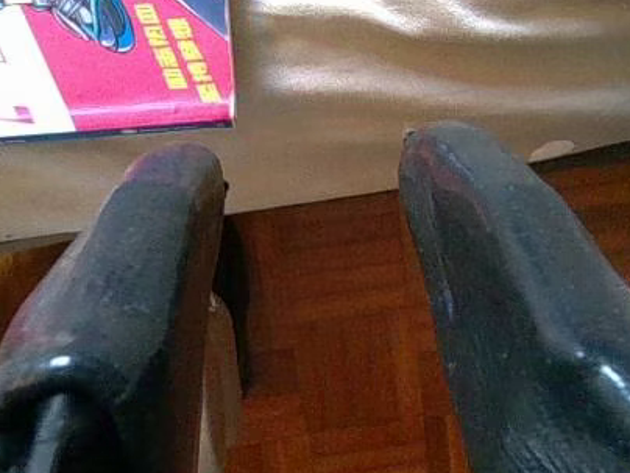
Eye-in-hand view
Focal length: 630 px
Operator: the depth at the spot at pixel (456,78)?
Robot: It's 22.7 cm away.
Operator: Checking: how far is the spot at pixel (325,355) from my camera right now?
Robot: 90.7 cm from the camera.
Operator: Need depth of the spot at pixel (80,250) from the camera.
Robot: Maybe 6.4 cm.
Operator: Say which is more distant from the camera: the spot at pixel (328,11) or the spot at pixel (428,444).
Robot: The spot at pixel (428,444) lies farther out.
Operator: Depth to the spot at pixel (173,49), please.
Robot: Roughly 19.8 cm.
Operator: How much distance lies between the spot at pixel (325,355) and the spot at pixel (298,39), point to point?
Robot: 73.7 cm
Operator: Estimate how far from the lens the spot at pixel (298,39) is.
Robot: Somewhere near 21.0 cm.
